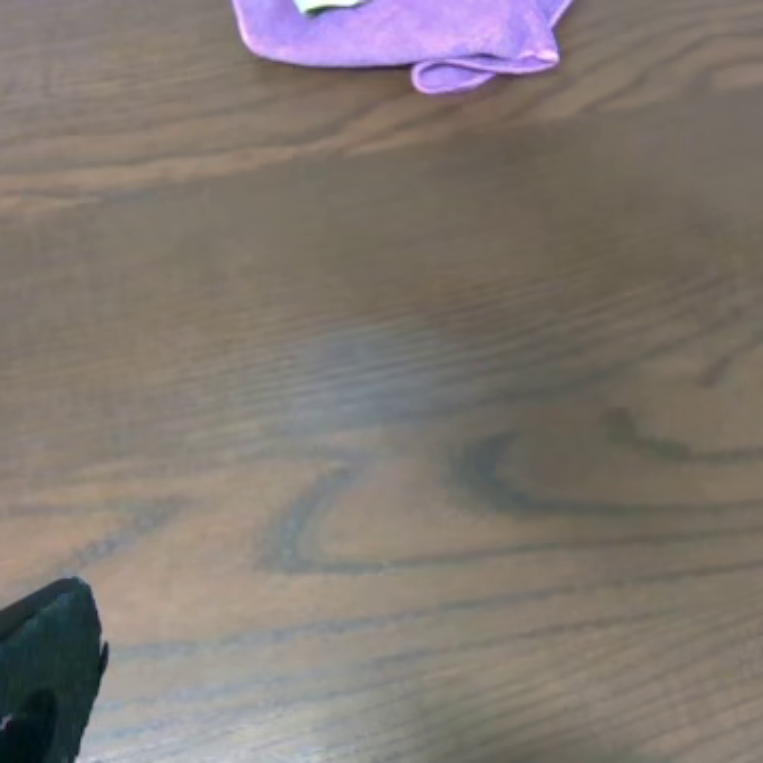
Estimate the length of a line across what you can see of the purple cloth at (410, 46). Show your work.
Real size ~ 17.9 cm
Endpoints: (249, 46), (556, 46)
Size in the image = 556 - 249 = 307 px
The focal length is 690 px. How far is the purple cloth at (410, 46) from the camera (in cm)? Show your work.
Depth = focal length * real size / size in the image = 690 * 17.9 / 307 = 40.2 cm
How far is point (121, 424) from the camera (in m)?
0.332
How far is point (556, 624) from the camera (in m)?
0.300
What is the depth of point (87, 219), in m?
0.375
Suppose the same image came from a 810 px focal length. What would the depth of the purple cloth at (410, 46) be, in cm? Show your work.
Depth = focal length * real size / size in the image = 810 * 17.9 / 307 = 47.2 cm
